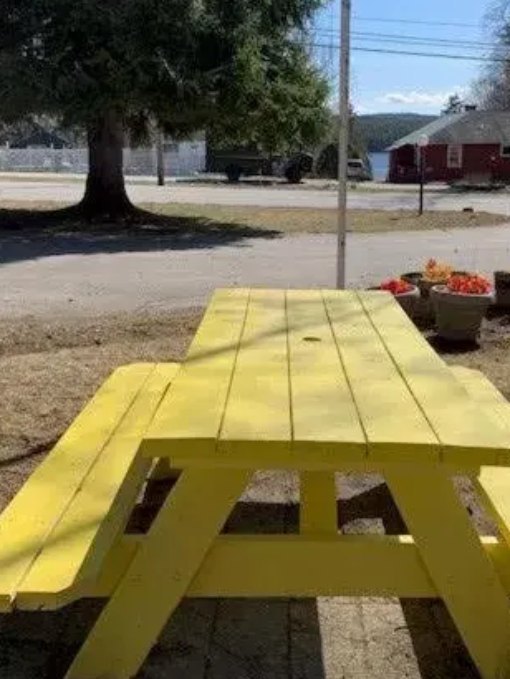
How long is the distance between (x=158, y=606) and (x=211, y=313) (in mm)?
1737

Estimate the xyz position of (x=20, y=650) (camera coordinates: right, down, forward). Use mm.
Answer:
(-721, 959, 2777)

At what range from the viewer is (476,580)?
2.42 metres

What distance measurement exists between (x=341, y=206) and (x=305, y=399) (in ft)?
13.3

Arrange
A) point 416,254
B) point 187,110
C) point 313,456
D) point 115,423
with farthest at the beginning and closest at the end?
point 187,110
point 416,254
point 115,423
point 313,456

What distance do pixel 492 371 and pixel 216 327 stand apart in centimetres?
294

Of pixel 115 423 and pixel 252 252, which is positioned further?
pixel 252 252

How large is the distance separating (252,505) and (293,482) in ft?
1.08

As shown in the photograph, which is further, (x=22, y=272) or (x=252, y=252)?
(x=252, y=252)

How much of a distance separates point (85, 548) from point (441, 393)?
3.62 feet

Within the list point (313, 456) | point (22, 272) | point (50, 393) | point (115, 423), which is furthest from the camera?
point (22, 272)

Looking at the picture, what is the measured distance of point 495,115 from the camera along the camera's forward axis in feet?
176

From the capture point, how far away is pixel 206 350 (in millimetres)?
3154

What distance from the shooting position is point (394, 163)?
53.7 m

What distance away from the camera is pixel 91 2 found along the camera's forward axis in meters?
15.9

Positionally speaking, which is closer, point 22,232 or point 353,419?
point 353,419

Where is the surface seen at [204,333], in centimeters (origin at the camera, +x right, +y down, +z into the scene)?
(-20, -2, 348)

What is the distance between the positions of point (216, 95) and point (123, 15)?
2140 mm

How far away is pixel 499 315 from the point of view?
25.3 ft

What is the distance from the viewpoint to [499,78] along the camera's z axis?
62348 millimetres

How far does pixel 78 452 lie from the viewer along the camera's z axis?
311 cm

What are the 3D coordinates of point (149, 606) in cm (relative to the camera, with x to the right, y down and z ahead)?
(-29, 74, 246)

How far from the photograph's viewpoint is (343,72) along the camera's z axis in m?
6.06
